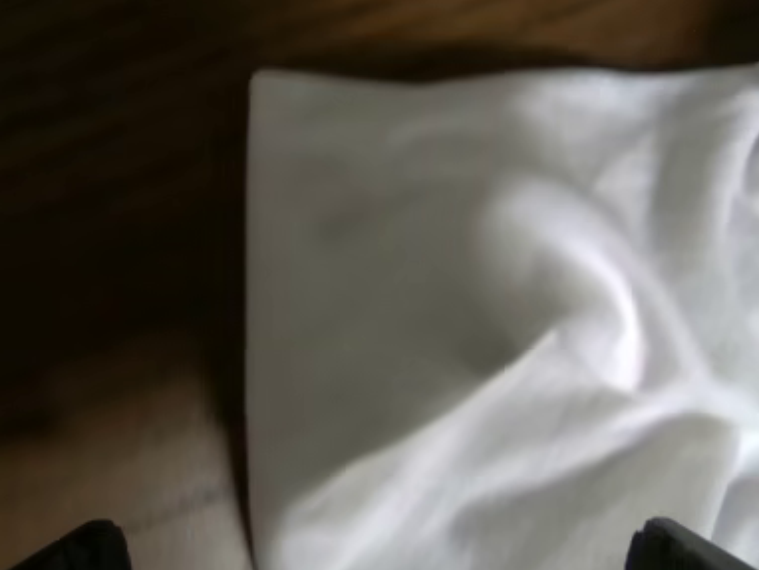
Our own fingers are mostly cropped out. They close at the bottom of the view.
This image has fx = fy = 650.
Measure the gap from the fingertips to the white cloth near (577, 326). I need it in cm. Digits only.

6.4

